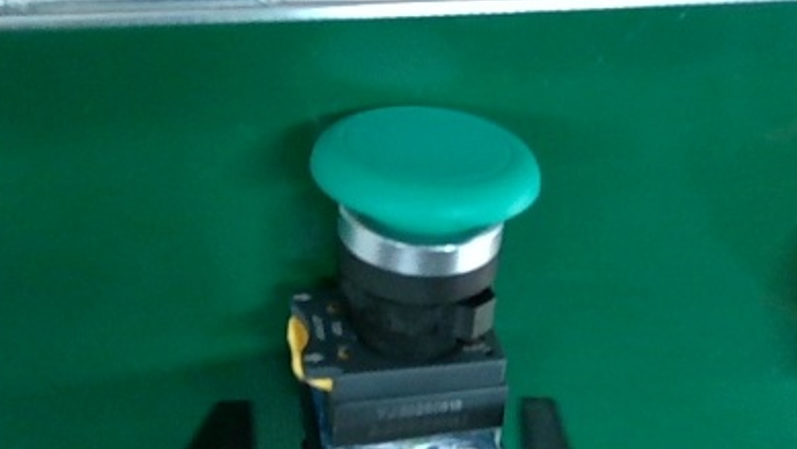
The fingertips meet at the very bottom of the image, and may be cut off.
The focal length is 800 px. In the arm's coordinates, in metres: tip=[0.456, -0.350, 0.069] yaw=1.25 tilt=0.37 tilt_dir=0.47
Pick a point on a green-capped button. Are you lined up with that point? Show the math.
Green-capped button: pixel (425, 165)
Spot straight below the gripper: (386, 440)
Offset right in the picture ≈ 0.007 m
Offset up in the picture ≈ 0.064 m
Picture right, in the arm's axes = (cos(yaw), sin(yaw)) = (cos(1.25), sin(1.25)) = (0.315, 0.949)
Picture up, in the arm's axes = (-sin(yaw), cos(yaw)) = (-0.949, 0.315)
Move = offset right · picture right + offset up · picture up = 0.007 · (0.315, 0.949) + 0.064 · (-0.949, 0.315) = (-0.059, 0.027) m
Target = tip + move = (0.456, -0.350) + (-0.059, 0.027) = (0.397, -0.323) m
Distance to move = √((-0.059)² + 0.027²) = 0.065 m
Lined up (within 0.02 m)? 0.065 ≥ 0.02, so no
